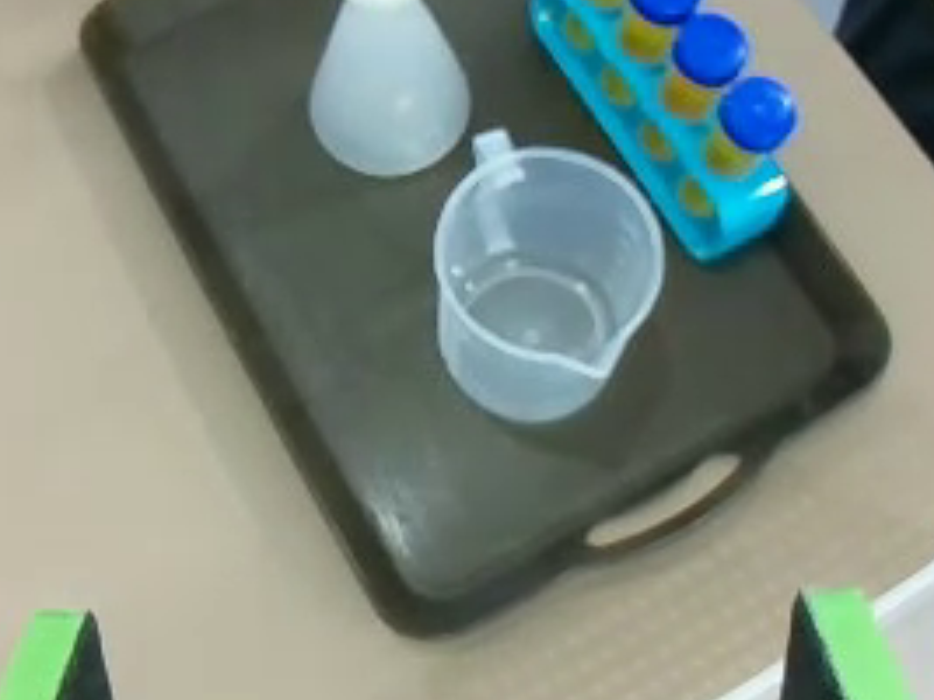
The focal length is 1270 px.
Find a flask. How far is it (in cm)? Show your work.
Pixel: (383, 57)
Endpoints: (330, 40), (461, 64)
Size in pixels = sqrt((461 - 330)^2 + (64 - 40)^2) = 133 px
Physical size ≈ 6.7 cm
Distance from the camera = focal length * physical size / size in pixels = 1270 * 6.7 / 133 = 64.0 cm
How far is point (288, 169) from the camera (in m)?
0.666
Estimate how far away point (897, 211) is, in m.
0.661
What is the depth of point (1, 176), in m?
0.671
